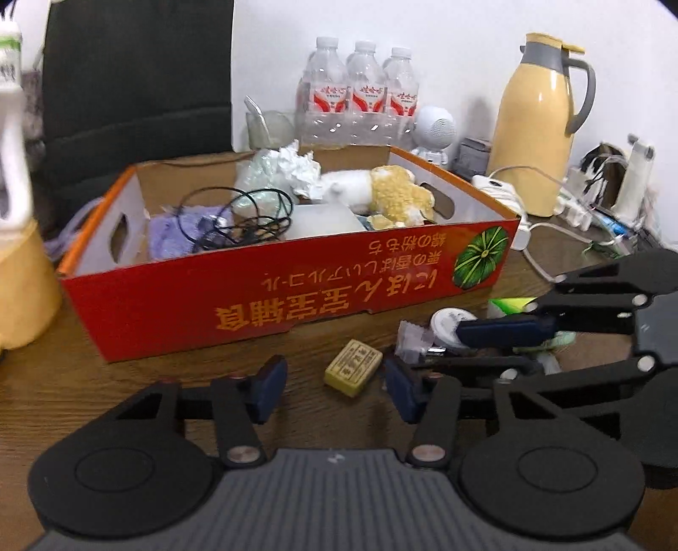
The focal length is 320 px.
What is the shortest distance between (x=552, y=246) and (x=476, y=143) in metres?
0.288

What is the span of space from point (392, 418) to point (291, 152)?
0.280m

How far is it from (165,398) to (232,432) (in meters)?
0.028

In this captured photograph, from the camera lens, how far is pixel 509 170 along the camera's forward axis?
43.2 centimetres

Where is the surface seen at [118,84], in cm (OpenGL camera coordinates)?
(-24.9, 22.7, -24.2)

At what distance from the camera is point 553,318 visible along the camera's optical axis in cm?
13.2

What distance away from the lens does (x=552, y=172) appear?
398 mm

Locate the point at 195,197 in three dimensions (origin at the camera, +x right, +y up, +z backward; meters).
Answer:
(-0.166, 0.101, -0.334)

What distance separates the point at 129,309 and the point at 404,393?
0.147m

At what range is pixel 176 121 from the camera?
29.6 centimetres

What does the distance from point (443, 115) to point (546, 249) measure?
11.11 inches

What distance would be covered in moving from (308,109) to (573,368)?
44.5 cm

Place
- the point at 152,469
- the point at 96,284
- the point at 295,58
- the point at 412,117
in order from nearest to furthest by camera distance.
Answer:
the point at 152,469, the point at 96,284, the point at 295,58, the point at 412,117

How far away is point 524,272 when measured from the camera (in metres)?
0.295

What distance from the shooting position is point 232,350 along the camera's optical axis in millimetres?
189

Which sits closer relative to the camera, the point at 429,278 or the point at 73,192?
the point at 429,278

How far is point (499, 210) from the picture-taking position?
0.808 ft

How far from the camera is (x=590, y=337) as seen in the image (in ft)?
0.715

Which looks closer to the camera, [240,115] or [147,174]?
[147,174]

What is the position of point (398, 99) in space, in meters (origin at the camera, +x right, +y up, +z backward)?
(0.096, 0.289, -0.431)

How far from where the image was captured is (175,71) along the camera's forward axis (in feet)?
0.856

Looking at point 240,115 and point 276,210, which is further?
point 240,115

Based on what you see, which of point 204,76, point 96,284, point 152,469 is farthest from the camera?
point 204,76
